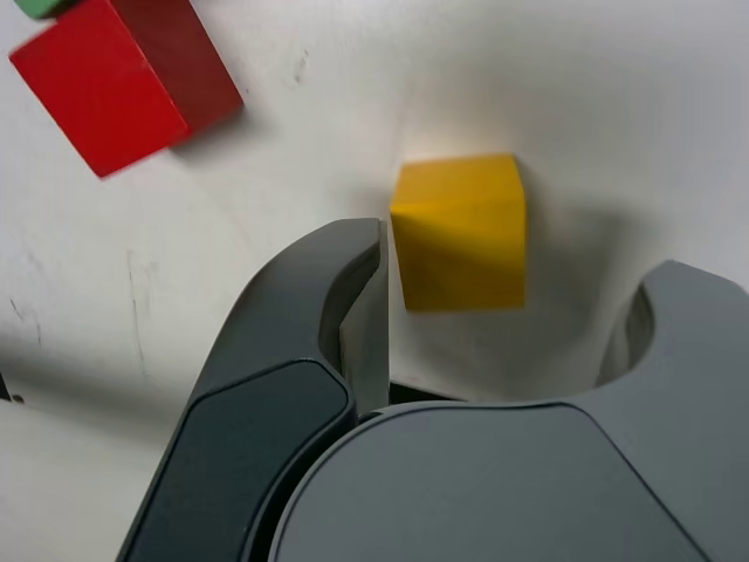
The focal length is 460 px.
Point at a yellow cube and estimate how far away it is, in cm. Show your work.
Location: (459, 207)
Edges: (394, 237), (525, 230)
Size in the image = √((525 − 394)² + (237 − 230)²) = 131 px
Actual size ≈ 3.7 cm
Depth = focal length × actual size ÷ size in the image = 460 × 3.7 ÷ 131 = 13.0 cm
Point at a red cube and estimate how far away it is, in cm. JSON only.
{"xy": [129, 75], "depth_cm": 12.8}
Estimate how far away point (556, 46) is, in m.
0.139
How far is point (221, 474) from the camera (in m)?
0.060
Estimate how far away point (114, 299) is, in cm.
22.8
